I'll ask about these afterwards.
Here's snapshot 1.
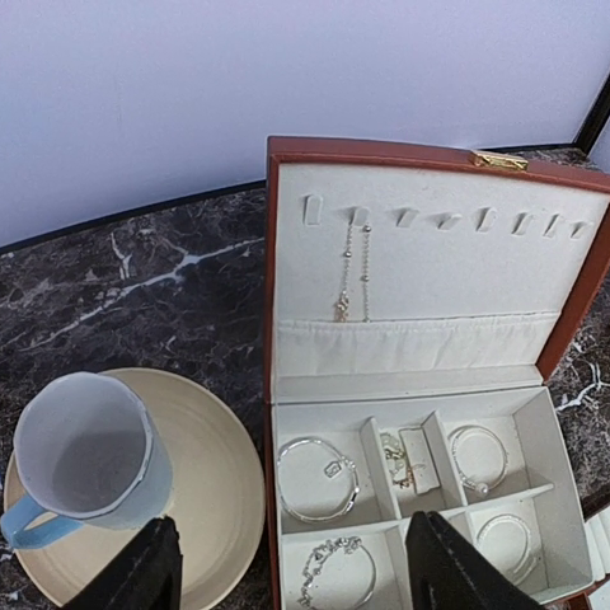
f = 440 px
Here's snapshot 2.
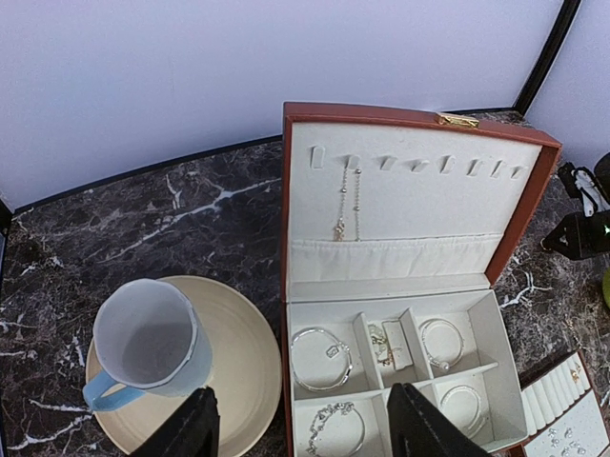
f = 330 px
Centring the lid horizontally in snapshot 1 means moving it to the left.
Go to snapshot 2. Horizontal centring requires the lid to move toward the left.
